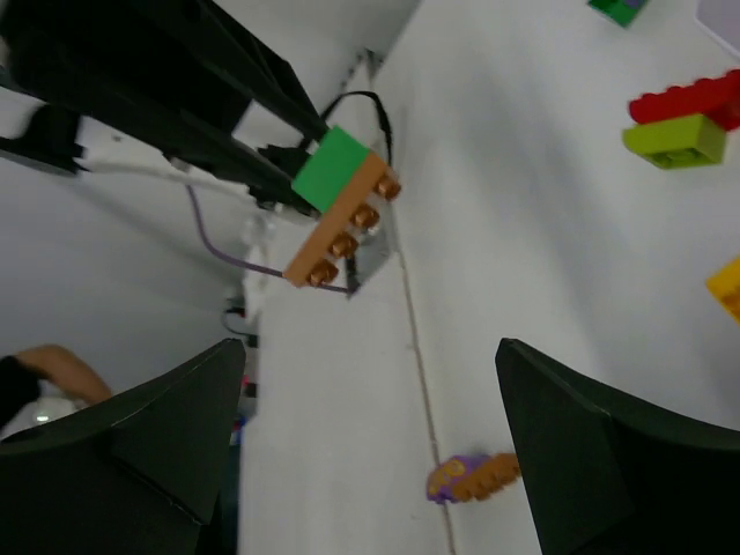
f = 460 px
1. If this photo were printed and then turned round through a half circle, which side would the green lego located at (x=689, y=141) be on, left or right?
Left.
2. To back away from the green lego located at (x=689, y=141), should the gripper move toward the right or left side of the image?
Left.
